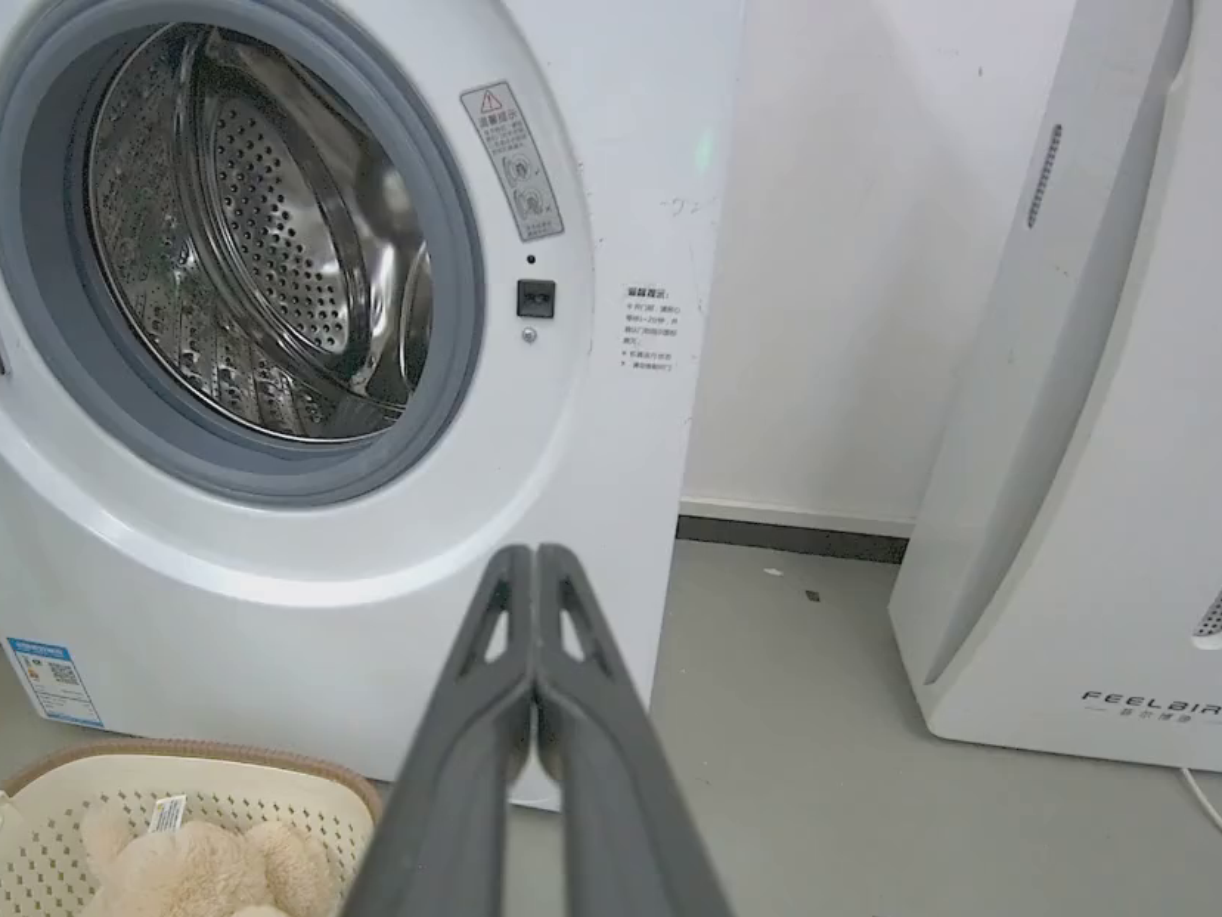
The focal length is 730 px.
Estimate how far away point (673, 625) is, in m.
0.916
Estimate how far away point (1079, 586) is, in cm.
60.4
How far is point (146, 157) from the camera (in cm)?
72.6
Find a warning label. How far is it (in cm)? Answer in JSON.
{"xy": [495, 112], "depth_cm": 37.9}
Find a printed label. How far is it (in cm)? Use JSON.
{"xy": [651, 312], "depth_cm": 39.9}
